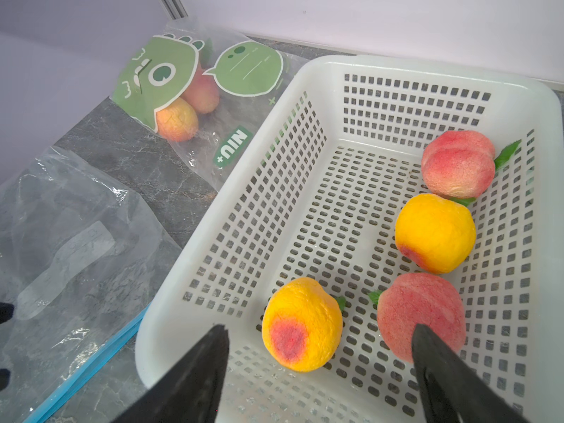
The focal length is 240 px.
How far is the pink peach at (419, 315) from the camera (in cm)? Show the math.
True size ≈ 6.9 cm
Edges: (377, 325), (462, 305)
Size in the image = sqrt((462 - 377)^2 + (325 - 305)^2) = 87 px
Depth = focal length * true size / size in the image = 240 * 6.9 / 87 = 19.0 cm
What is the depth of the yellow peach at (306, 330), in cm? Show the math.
True size ≈ 6.6 cm
Edges: (272, 296), (331, 355)
Size in the image = sqrt((331 - 272)^2 + (355 - 296)^2) = 83 px
Depth = focal length * true size / size in the image = 240 * 6.6 / 83 = 19.1 cm
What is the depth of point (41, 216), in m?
0.402
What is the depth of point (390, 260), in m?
0.273
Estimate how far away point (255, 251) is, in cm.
26.4
